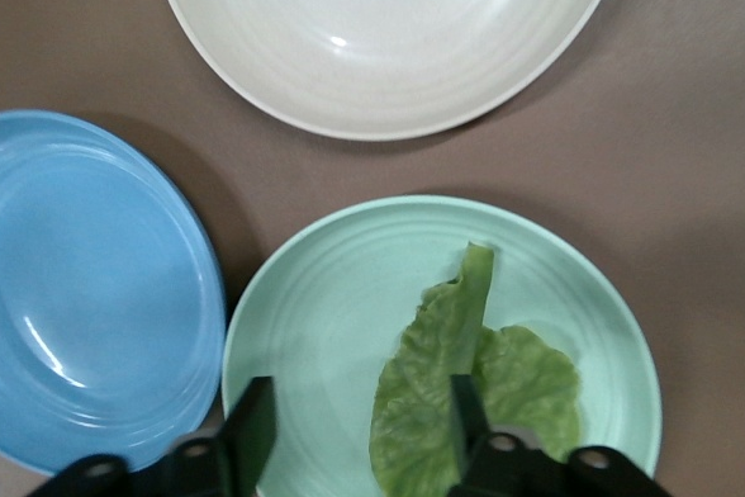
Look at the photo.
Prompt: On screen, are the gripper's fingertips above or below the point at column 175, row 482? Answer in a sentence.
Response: In the frame, the gripper's fingertips are above the point at column 175, row 482.

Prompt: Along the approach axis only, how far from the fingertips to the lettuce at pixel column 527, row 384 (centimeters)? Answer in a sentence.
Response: It's 4.1 cm.

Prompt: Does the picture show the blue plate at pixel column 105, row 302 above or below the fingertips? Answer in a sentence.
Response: In the picture, the blue plate at pixel column 105, row 302 is above the fingertips.

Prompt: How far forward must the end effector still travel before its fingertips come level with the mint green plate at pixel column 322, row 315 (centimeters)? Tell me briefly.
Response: Estimated 7.3 cm.

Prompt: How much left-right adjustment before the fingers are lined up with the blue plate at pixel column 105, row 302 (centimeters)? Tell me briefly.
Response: 14.5 cm left, more or less.

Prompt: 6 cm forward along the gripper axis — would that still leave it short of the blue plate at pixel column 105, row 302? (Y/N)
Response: Y.

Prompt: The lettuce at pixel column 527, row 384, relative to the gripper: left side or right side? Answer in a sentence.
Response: I'm going with right.

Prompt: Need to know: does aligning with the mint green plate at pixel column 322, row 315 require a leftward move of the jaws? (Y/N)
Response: Y.

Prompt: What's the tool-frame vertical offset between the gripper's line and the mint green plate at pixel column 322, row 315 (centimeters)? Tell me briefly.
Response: Looks like 0.4 cm up.

